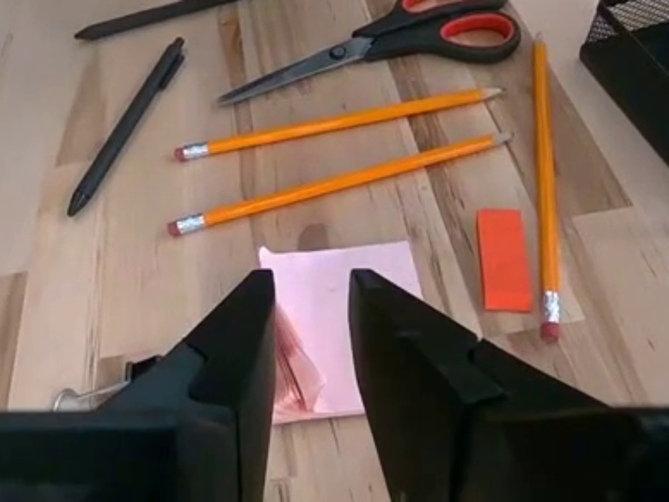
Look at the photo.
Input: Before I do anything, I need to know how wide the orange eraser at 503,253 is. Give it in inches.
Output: 0.8 in
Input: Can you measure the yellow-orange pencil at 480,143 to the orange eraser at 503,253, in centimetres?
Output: 6.5 cm
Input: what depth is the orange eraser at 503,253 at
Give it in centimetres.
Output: 25.8 cm
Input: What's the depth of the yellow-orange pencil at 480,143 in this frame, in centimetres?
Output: 29.3 cm
